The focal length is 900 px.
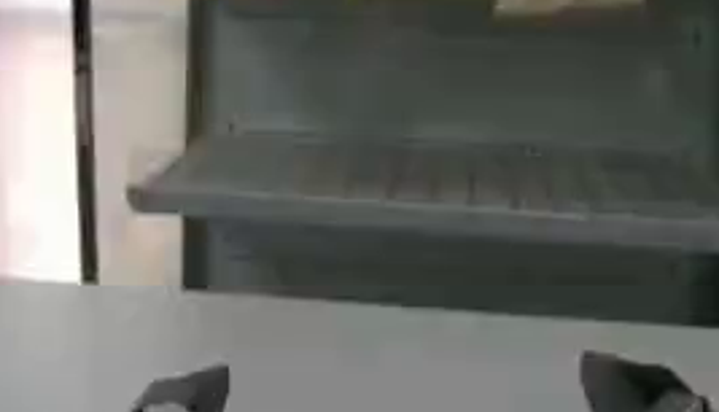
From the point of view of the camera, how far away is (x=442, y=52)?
60.23 inches

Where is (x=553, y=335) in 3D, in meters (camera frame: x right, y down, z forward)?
(0.141, 0.093, 0.645)

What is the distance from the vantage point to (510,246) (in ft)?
5.114

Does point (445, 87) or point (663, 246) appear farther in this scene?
point (445, 87)

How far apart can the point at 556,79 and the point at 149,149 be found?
2.402ft

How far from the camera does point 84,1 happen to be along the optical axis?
3.615 feet

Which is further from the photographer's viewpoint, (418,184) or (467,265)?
(467,265)

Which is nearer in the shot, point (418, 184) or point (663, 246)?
point (663, 246)

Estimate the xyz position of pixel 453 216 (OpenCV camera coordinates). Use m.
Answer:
(0.128, 0.014, 1.196)

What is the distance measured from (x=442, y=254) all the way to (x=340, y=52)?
1.298ft

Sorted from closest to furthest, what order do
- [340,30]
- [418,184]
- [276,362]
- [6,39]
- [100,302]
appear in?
[276,362], [100,302], [418,184], [340,30], [6,39]

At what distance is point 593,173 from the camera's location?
139.5 centimetres

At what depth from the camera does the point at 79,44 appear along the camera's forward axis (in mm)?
1108

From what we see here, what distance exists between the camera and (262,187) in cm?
126.5

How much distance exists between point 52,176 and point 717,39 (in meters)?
1.359

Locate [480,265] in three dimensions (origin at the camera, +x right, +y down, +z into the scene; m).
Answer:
(0.215, 0.104, 1.573)

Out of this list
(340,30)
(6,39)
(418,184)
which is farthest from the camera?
(6,39)

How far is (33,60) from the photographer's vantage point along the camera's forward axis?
1.881 m

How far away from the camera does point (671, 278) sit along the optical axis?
153.0 cm

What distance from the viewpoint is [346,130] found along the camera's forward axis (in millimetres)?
1586

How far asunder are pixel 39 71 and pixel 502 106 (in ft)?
3.237

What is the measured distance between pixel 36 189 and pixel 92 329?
1425 millimetres

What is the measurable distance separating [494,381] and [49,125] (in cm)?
155.8
